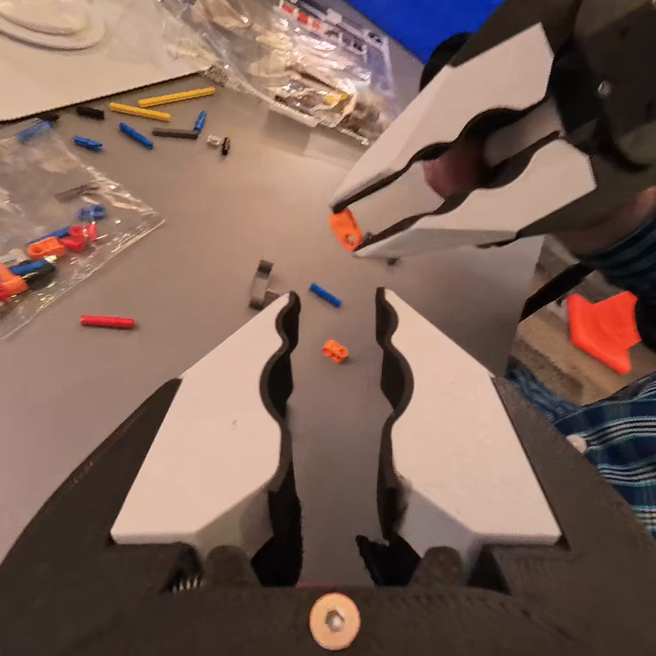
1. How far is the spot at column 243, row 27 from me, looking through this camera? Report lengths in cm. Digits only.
41
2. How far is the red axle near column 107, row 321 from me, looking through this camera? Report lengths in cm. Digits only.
21
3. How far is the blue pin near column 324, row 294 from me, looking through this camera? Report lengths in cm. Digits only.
28
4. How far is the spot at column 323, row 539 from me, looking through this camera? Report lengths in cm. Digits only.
20
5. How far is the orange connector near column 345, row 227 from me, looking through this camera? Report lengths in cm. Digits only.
16
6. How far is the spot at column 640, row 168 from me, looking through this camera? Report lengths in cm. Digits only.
17
